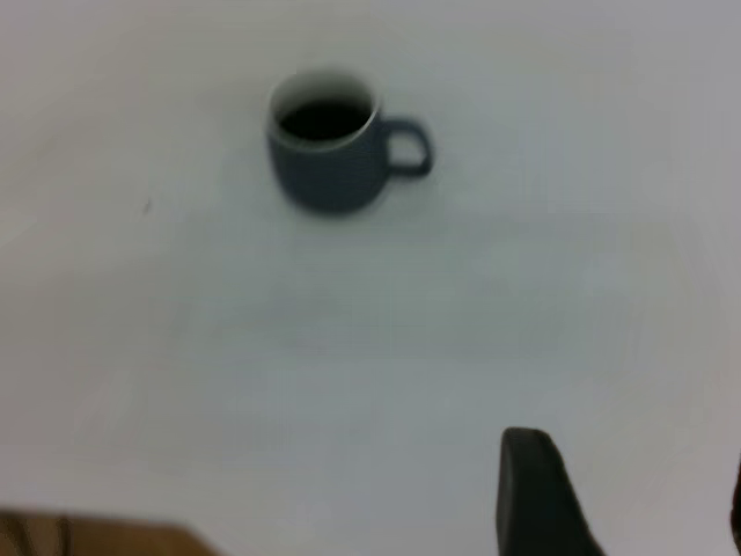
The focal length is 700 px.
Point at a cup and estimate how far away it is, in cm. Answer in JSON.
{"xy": [332, 148], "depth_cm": 48.8}
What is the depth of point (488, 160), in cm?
59.9
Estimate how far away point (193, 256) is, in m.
0.556
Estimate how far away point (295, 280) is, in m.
0.544
